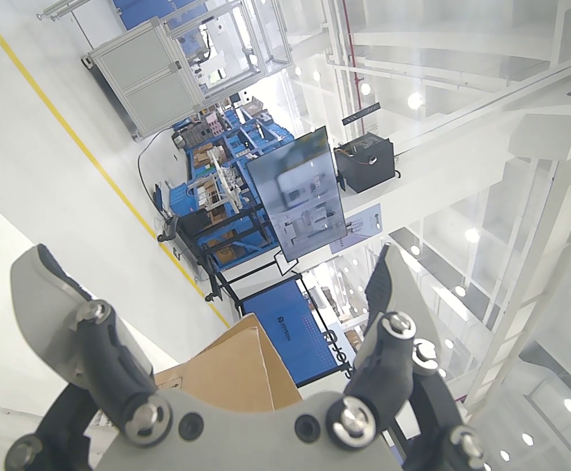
please estimate depth for the point at [416, 327]
[metres] Roughly is fine. Looks like 0.10 metres.
distance from camera to the point at [472, 445]? [metres] Roughly is fine. About 0.07 metres.
Camera-to-point at [353, 393] range? [metres] Roughly is fine. Around 0.08 metres.
